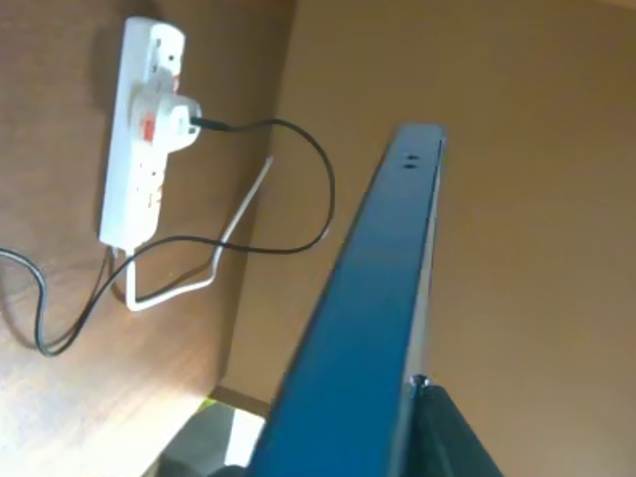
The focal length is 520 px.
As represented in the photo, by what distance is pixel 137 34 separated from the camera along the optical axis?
1.497 feet

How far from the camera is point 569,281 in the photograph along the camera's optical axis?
0.775 m

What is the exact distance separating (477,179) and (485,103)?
11.5 cm

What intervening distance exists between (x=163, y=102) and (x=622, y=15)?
62.8 centimetres

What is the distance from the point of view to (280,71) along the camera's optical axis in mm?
839

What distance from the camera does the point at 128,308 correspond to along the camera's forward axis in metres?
0.600

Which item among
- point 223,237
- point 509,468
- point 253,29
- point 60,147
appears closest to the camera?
point 60,147

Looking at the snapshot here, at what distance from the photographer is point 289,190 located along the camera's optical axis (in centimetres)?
89.6

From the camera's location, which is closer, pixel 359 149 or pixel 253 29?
pixel 253 29

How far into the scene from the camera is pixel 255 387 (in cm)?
100.4

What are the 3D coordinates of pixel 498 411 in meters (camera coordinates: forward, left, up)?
(0.863, -0.307, -0.295)

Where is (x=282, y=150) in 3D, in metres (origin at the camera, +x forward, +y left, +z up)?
(0.884, 0.056, 0.147)

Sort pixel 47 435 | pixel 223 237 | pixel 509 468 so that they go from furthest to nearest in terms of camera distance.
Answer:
pixel 509 468, pixel 223 237, pixel 47 435

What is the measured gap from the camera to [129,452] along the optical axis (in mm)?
709

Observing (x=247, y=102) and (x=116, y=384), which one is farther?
(x=247, y=102)

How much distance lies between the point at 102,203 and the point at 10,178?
110 mm

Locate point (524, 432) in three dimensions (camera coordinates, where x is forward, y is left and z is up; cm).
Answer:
(85.8, -35.1, -33.1)

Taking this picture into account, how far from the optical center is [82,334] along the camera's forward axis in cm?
53.3

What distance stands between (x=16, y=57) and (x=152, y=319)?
0.365 m

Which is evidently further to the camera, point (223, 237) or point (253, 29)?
point (223, 237)

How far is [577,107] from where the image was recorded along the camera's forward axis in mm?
717

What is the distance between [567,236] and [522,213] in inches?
3.03

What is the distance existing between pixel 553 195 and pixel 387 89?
30.3cm
